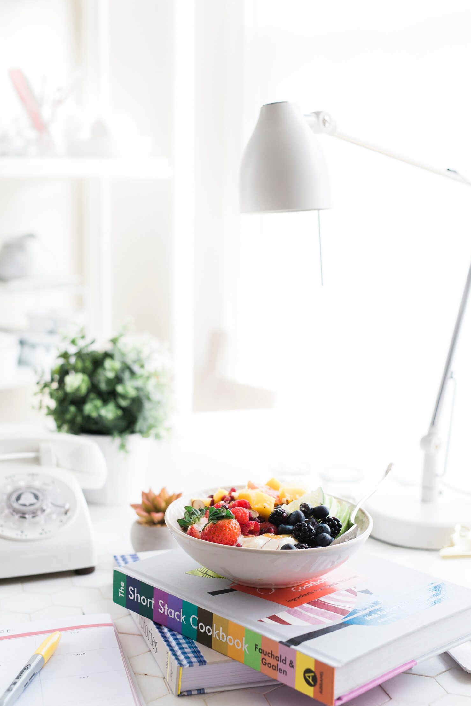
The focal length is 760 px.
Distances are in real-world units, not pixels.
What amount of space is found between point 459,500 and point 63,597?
63cm

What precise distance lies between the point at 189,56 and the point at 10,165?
641 mm

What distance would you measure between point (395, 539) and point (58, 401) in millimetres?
610

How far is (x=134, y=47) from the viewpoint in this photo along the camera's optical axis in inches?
92.9

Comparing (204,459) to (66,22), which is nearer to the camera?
(204,459)

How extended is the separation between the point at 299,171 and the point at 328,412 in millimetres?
1240

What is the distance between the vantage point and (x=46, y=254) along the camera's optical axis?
6.68ft

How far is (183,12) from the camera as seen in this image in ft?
6.86

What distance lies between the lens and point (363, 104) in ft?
6.14

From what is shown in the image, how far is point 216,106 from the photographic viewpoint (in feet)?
8.15

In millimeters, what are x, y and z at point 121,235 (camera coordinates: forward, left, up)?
(2437, 366, 377)

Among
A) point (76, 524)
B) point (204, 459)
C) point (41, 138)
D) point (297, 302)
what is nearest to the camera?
point (76, 524)

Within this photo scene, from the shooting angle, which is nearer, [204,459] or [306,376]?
[204,459]

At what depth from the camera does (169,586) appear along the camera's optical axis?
0.83m

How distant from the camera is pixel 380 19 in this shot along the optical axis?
184 cm

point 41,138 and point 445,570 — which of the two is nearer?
point 445,570

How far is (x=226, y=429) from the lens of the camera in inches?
67.6

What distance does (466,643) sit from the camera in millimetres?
831

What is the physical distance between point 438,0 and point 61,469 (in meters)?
1.29

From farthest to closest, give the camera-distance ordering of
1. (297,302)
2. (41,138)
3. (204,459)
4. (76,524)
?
(297,302)
(41,138)
(204,459)
(76,524)

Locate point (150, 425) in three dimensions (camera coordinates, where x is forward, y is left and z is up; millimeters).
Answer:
(1325, 148, -126)

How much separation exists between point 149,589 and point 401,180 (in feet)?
4.11

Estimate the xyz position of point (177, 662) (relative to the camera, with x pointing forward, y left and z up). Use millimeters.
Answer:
(743, 56, -300)
